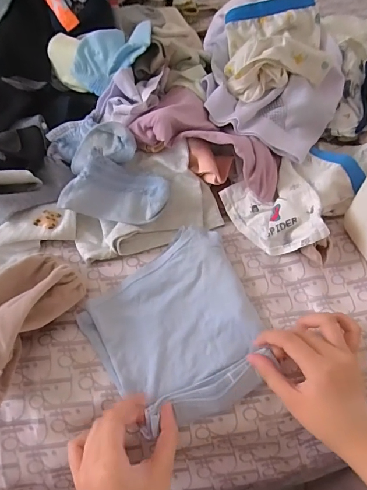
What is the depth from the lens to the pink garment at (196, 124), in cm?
46.4
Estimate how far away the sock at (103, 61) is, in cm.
51.8
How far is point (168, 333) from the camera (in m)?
0.39
